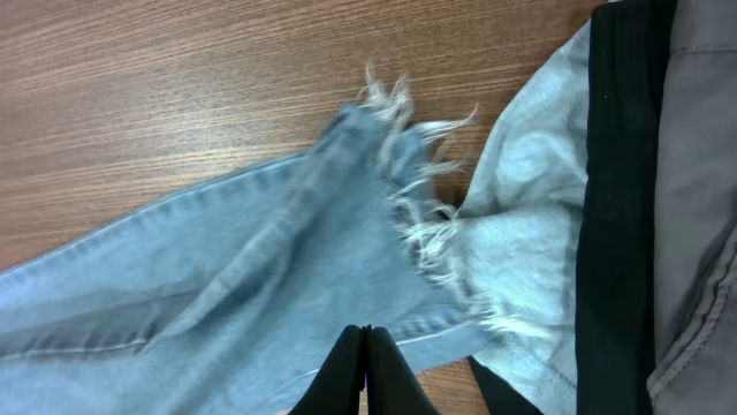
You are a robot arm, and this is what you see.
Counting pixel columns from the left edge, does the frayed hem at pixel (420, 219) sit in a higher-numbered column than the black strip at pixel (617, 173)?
No
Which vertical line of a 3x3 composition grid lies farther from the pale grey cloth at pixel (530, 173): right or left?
Left
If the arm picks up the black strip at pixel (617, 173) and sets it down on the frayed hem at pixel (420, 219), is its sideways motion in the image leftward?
Yes
